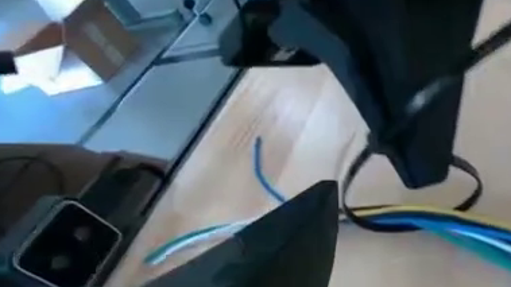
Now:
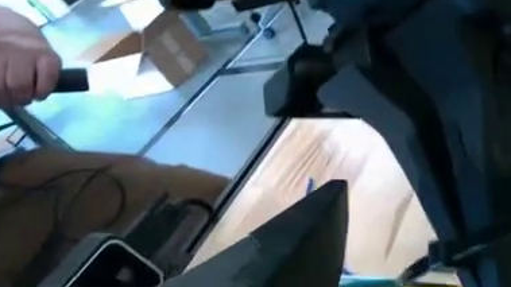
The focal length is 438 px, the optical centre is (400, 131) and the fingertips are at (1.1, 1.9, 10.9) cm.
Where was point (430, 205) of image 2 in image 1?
[366, 112]
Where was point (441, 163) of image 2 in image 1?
[374, 82]
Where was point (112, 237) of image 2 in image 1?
[67, 198]
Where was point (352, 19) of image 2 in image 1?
out of view
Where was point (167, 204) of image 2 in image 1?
[120, 167]
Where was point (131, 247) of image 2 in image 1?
[87, 207]
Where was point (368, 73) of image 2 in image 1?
[308, 7]
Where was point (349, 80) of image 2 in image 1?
[293, 15]
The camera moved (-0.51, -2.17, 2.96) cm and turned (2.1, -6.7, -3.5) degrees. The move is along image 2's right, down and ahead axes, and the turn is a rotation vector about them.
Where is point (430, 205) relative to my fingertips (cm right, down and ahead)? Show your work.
Same point in image 1: (366, 112)
Lens distortion: small
With the camera's turn undone = (366, 112) rotated by (-2.1, 6.7, 3.5) degrees = (418, 128)
Shift in y = 128 - 205 = -77 px
Pixels from centre = 128 - 131 = -3 px
Depth = (focal length · move down - pixels from centre · move ahead) / shift = (438 · (-2.17) - (-3) · 2.96) / (-77) = (-950.46 - (-8.88)) / (-77) = -941.58 / (-77) = 12.2 cm
Right of the camera = (x - centre x) · depth / focal length = (430 - 400) · 12.2 / 438 = 0.8 cm
Down from the camera = (y - centre y) · depth / focal length = (205 - 131) · 12.2 / 438 = 2.1 cm
Offset = (right, down, depth) - fingertips = (0.8, 2.1, 12.2) - (1.1, 1.9, 10.9) = (-0.3, 0.2, 1.3) cm
Would closing now pinch that exact spot? maybe
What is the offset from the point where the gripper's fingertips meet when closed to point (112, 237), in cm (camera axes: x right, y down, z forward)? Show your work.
Same point in image 1: (67, 198)
Lens distortion: small
With the camera's turn undone = (67, 198) rotated by (-2.1, 6.7, 3.5) degrees = (137, 191)
Shift in y = 191 - 237 = -46 px
Pixels from centre = 191 - 131 = 60 px
Depth = (focal length · move down - pixels from centre · move ahead) / shift = (438 · (-2.17) - 60 · 2.96) / (-46) = (-950.46 - 177.6) / (-46) = -1128.06 / (-46) = 24.5 cm
Right of the camera ≈ -16.3 cm
Down from the camera ≈ 6.0 cm
Offset = (right, down, depth) - fingertips = (-16.3, 6.0, 24.5) - (1.1, 1.9, 10.9) = (-17.4, 4.1, 13.6) cm
Would closing now pinch that exact spot? no
